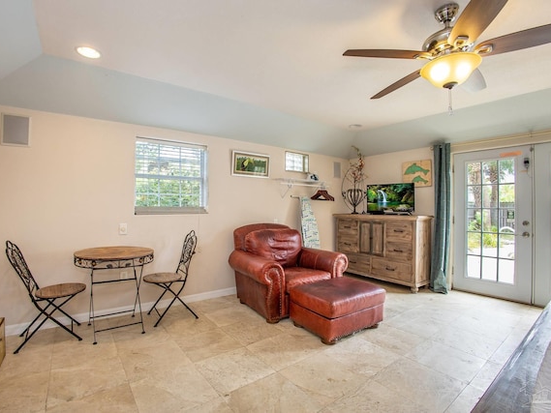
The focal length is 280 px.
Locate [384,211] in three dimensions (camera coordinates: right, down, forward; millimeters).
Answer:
(1836, 81, 4795)

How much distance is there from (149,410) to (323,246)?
12.8ft

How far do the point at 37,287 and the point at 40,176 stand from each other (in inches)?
42.9

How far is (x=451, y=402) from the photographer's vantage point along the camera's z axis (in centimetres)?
184

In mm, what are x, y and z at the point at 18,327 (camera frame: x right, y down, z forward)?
(-2497, 1176, 2615)

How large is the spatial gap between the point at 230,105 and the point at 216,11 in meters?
1.62

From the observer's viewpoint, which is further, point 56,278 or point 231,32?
point 56,278

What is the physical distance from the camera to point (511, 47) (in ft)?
5.68

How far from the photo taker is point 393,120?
417 cm

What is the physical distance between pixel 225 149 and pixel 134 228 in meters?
1.59

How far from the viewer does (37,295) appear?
2.34 metres

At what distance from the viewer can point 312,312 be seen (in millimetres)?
2706

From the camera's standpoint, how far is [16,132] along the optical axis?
8.57ft

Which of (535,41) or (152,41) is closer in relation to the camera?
(535,41)

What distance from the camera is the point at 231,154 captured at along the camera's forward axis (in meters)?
3.97

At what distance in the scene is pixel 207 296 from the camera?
148 inches

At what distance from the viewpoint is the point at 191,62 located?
244cm

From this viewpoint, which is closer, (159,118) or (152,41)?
(152,41)

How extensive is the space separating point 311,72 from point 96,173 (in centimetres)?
250

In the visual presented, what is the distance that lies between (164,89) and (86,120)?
0.92 m

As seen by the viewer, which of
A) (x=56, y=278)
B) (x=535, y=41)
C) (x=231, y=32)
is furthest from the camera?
(x=56, y=278)

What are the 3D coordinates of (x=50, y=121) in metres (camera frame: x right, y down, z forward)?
(-2.30, -0.87, 2.76)

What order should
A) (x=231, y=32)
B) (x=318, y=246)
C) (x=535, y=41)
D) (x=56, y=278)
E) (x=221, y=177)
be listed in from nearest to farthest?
(x=535, y=41) → (x=231, y=32) → (x=56, y=278) → (x=221, y=177) → (x=318, y=246)
